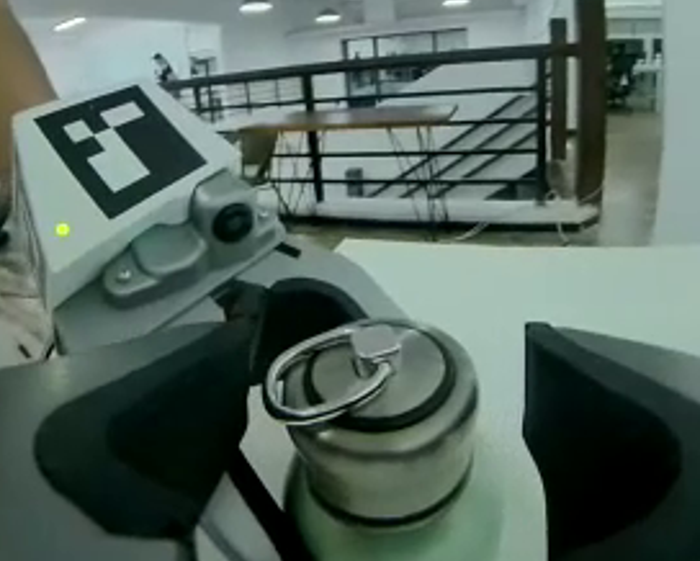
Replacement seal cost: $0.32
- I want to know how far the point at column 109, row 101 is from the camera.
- I'd say 13.1 centimetres.
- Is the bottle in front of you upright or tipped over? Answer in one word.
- Upright
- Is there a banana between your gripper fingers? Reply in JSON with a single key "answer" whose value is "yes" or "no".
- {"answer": "no"}
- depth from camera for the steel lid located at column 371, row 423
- Approximately 9.1 centimetres.
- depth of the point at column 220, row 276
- It's about 15.5 centimetres away.
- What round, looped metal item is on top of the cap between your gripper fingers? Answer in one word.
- Ring
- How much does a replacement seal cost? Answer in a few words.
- $0.32
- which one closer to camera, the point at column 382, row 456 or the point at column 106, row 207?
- The point at column 382, row 456, by the look of it.
